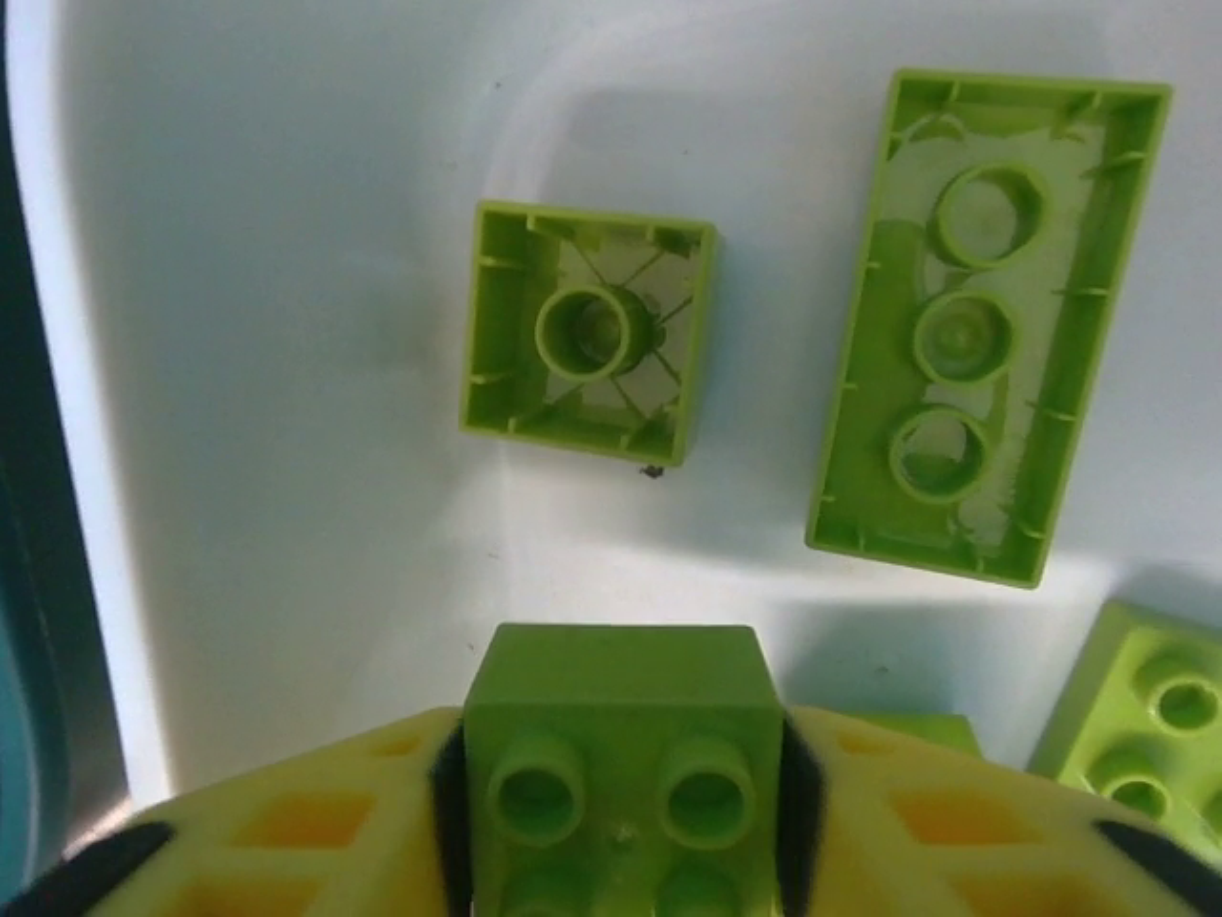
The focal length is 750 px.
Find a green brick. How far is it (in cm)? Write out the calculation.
Pixel: (623, 734)
Edges: (468, 770), (778, 770)
Span in the image = 778 - 468 = 310 px
True span ≈ 3.2 cm
Distance from the camera = focal length × true span / span in the image = 750 × 3.2 / 310 = 7.7 cm
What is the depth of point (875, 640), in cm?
12.1
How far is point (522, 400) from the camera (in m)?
0.118
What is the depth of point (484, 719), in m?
0.075
